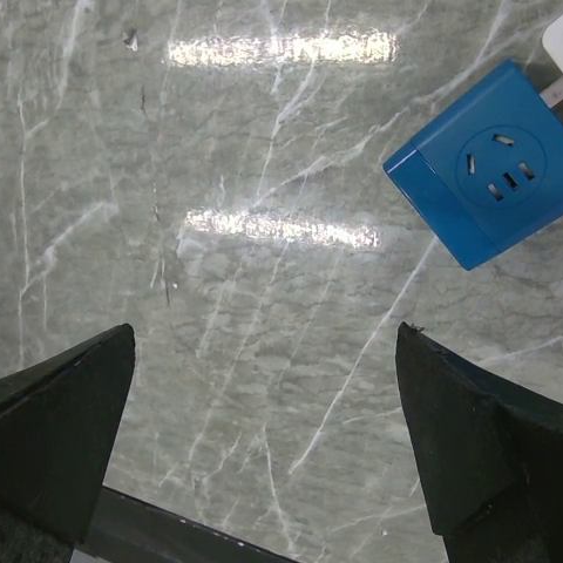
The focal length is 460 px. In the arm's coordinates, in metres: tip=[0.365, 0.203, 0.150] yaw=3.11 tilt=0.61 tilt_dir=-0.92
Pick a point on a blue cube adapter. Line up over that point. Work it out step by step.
Blue cube adapter: at (495, 169)
Going straight down, the gripper lands at: (368, 224)
Offset right in the image ≈ 0.061 m
Offset up in the image ≈ 0.046 m
Image right, in the arm's axes = (cos(yaw), sin(yaw)) = (cos(3.11), sin(3.11)) = (-1.000, 0.032)
Image up, in the arm's axes = (-sin(yaw), cos(yaw)) = (-0.032, -1.000)
Move = offset right × image right + offset up × image up = 0.061 × (-1.000, 0.032) + 0.046 × (-0.032, -1.000) = (-0.062, -0.044) m
Target = tip + move = (0.365, 0.203) + (-0.062, -0.044) = (0.303, 0.159) m
Distance to move = √((-0.062)² + (-0.044)²) = 0.076 m
Lined up before the move (within 0.02 m)? 0.076 ≥ 0.02, so no
